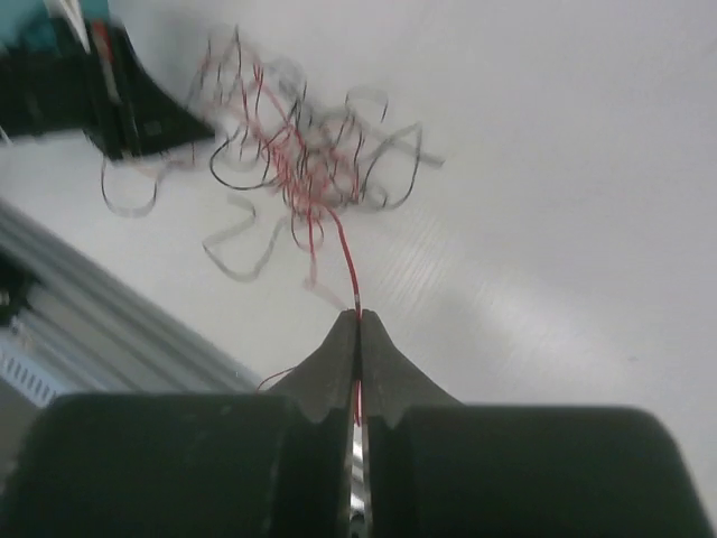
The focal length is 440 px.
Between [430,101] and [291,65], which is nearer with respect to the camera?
[430,101]

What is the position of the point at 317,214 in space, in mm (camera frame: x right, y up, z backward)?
(-38, 55, -397)

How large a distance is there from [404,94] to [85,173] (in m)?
0.34

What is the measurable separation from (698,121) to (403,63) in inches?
9.31

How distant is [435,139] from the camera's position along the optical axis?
0.38 meters

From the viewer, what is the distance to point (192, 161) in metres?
0.43

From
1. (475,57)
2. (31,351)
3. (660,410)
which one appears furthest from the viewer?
(31,351)

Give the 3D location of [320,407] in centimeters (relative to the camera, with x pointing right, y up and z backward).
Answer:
(-0.6, -2.2, -7.1)

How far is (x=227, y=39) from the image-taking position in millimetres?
424

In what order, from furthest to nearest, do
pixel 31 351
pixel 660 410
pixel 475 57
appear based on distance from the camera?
1. pixel 31 351
2. pixel 475 57
3. pixel 660 410

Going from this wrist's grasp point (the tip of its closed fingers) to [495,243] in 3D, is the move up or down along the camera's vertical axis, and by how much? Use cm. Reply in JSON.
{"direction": "up", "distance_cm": 4.3}

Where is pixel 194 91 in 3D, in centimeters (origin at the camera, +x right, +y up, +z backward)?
(-16.4, 18.2, -43.1)

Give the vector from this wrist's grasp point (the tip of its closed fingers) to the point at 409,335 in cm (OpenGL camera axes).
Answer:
(4.4, -3.4, -22.5)

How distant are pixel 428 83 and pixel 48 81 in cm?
28.7

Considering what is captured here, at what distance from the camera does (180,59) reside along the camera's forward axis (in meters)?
0.44

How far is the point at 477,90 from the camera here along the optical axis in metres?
0.37

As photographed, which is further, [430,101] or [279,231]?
[279,231]

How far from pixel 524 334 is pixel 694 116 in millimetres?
210

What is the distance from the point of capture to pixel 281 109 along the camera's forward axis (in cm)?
40.8

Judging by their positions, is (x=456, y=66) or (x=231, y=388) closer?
(x=456, y=66)

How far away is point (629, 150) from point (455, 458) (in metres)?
0.39

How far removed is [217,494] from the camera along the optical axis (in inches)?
1.15

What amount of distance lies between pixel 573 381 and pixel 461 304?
0.11 metres

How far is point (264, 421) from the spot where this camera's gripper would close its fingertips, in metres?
0.12

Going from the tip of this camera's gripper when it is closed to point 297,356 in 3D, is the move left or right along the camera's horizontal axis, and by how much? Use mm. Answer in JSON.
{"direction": "left", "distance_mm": 55}

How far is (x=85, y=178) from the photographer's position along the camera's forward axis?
0.46 meters

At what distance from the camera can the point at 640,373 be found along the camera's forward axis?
0.33 metres
